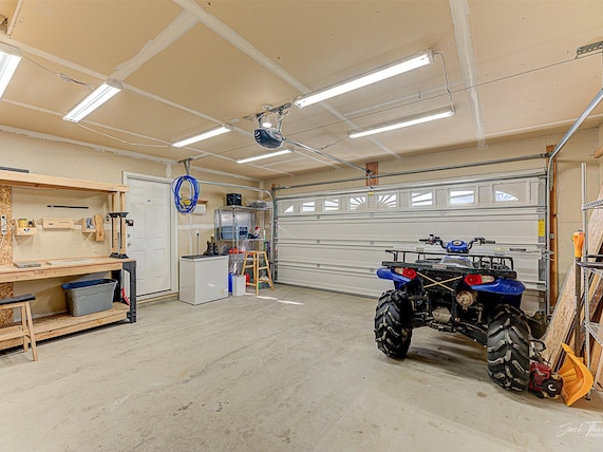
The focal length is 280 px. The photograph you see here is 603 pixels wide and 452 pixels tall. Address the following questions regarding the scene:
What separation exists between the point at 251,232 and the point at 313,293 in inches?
89.0

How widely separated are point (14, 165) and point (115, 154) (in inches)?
50.1

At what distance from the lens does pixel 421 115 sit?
11.0ft

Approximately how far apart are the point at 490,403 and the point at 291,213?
5356mm

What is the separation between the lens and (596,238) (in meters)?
2.83

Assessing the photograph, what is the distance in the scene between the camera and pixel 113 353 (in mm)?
2981

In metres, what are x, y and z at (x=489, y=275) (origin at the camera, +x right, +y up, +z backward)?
(1.54, -0.41, -2.36)

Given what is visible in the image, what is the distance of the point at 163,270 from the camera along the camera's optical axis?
5.24 meters

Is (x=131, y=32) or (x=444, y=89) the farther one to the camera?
(x=444, y=89)

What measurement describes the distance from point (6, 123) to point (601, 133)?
25.0ft

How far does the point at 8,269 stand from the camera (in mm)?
2955

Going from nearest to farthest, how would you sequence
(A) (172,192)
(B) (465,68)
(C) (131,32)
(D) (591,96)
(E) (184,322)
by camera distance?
(C) (131,32) → (B) (465,68) → (D) (591,96) → (E) (184,322) → (A) (172,192)

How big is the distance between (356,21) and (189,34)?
1.13 metres

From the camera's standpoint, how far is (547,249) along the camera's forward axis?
4.13 metres

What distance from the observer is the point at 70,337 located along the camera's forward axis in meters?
3.41

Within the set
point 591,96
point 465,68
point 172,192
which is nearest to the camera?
point 465,68

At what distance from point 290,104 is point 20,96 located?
2.70 m

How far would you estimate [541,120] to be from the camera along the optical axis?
11.8 feet

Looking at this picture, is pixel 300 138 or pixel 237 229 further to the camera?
pixel 237 229

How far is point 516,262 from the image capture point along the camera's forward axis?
14.5 feet

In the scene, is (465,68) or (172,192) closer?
(465,68)

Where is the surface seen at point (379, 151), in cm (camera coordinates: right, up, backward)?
(136, 131, -497)

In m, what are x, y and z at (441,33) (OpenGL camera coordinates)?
(0.96, 1.32, -1.95)
